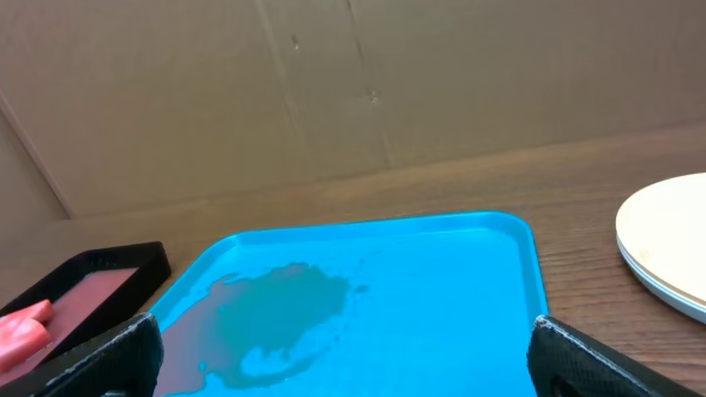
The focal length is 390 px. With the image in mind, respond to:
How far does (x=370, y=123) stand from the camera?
61.8cm

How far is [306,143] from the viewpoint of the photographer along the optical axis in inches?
26.18

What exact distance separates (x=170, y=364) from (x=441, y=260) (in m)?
0.287

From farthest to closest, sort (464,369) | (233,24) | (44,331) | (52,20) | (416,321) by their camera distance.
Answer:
(52,20) > (233,24) > (44,331) > (416,321) > (464,369)

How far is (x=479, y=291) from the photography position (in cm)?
34.4

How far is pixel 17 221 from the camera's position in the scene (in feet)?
2.895

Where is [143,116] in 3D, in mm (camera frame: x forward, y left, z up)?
(729, 406, 160)

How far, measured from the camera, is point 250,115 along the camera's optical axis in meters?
0.668

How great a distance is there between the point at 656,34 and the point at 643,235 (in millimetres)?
304

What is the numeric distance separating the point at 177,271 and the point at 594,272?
496 millimetres

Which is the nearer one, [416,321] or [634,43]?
[416,321]

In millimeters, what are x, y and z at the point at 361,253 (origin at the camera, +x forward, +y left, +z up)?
(448, -9, -64)

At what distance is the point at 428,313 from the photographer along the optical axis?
0.338m

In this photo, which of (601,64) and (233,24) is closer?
(601,64)

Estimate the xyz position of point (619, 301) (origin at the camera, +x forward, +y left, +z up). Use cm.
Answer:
(29.5, -20.2, -7.9)

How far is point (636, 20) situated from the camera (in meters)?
0.466

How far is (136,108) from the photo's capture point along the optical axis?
0.724 metres

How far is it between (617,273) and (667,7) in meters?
0.349

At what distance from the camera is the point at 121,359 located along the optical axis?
0.255 ft

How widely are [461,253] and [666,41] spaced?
371 millimetres

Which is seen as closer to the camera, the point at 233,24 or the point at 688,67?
the point at 688,67

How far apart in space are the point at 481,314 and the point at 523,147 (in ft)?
1.118

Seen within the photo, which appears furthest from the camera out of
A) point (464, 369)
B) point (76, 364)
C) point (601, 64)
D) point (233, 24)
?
point (233, 24)
